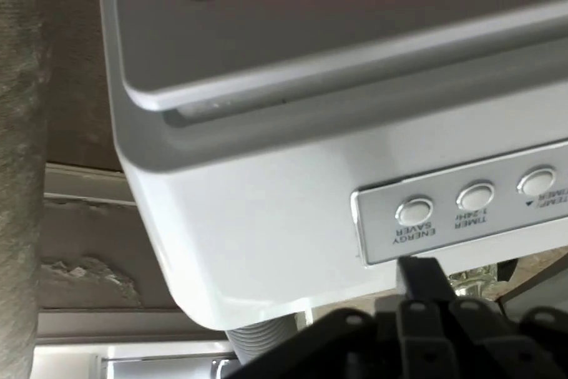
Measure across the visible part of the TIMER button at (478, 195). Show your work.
Actual size ≈ 1.5 cm
Edge pixels: (457, 204), (494, 190)
Size in the image = sqrt((494 - 457)^2 + (204 - 190)^2) = 40 px
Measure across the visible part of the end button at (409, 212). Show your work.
Actual size ≈ 1.5 cm
Edge pixels: (395, 215), (432, 209)
Size in the image = sqrt((432 - 395)^2 + (215 - 209)^2) = 37 px
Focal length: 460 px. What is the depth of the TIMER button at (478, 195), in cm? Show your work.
Depth = focal length * actual size / size in the image = 460 * 1.5 / 40 = 17.2 cm
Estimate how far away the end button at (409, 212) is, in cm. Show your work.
Depth = focal length * actual size / size in the image = 460 * 1.5 / 37 = 18.6 cm
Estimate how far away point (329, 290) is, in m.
0.212
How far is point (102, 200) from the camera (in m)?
1.239
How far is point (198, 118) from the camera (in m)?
0.153
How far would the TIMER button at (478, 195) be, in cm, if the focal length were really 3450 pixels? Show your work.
Depth = focal length * actual size / size in the image = 3450 * 1.5 / 40 = 129.4 cm
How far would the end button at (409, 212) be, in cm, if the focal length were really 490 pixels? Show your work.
Depth = focal length * actual size / size in the image = 490 * 1.5 / 37 = 19.9 cm
